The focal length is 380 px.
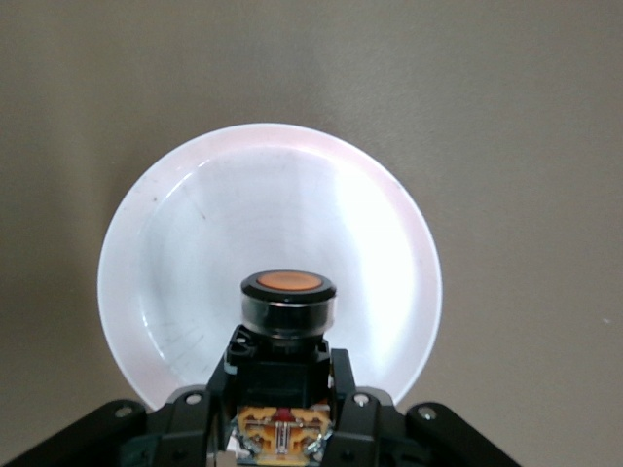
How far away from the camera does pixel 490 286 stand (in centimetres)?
22.4

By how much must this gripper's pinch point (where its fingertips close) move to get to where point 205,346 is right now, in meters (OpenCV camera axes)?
(-0.052, 0.006, 0.055)

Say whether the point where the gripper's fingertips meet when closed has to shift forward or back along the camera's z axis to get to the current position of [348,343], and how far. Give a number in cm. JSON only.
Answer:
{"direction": "forward", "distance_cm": 5.5}

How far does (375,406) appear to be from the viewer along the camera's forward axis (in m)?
0.12

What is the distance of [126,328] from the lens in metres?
0.21

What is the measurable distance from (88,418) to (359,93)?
0.19 metres

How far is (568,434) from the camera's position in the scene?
23.9cm

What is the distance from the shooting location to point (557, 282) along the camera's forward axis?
224 mm

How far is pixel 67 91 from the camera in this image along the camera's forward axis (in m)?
0.20

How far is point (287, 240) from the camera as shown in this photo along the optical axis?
0.693 feet

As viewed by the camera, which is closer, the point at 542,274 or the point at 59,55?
the point at 59,55

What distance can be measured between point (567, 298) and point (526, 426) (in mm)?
87

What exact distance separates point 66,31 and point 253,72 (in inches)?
3.95

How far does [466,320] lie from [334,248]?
0.09 meters

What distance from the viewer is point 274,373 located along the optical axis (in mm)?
131

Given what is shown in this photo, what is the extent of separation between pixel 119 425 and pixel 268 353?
51 millimetres

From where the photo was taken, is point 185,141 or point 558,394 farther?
point 558,394

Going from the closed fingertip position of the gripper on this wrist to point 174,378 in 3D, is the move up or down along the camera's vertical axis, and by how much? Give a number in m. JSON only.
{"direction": "down", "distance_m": 0.024}

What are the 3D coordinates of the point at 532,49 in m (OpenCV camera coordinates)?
(0.120, -0.102, 0.205)

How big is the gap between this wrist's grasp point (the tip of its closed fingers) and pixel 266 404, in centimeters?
3.3

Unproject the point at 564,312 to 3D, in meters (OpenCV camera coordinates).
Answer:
(0.152, 0.047, 0.227)

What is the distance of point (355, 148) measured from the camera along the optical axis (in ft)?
0.63

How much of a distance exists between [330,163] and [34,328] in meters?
0.20

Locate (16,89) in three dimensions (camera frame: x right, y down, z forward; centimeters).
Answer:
(-16.0, -7.9, 20.1)
